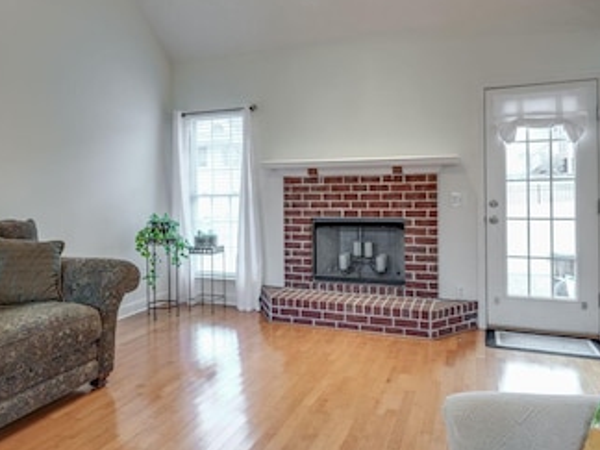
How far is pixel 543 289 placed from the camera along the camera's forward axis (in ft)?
13.9

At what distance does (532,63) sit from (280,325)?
2.91m

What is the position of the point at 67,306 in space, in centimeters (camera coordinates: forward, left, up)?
(271, 128, -44)

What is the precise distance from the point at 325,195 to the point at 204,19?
1982mm

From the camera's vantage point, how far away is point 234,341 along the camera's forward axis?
390 cm

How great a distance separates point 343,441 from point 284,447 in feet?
0.90

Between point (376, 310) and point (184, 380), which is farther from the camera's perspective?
point (376, 310)

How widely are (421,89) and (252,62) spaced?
63.2 inches

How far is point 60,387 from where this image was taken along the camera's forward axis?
2.62 meters

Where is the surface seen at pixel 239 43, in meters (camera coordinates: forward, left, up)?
(4.76, 0.59, 1.74)

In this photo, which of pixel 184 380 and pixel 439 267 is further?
pixel 439 267

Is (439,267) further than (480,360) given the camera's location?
Yes

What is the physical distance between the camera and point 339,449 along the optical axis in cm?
234

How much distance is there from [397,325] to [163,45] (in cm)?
342

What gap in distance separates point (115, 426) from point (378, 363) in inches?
67.6

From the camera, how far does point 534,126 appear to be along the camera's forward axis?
13.6ft

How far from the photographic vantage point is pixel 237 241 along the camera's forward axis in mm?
4843

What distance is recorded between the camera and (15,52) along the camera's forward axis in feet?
11.0

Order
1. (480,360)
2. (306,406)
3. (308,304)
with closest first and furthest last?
(306,406), (480,360), (308,304)

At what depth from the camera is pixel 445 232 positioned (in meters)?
4.44

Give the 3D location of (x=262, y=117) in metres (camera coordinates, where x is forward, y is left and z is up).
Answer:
(4.85, 0.38, 1.04)

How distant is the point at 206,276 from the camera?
16.7ft

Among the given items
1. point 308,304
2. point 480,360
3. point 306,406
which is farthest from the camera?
point 308,304
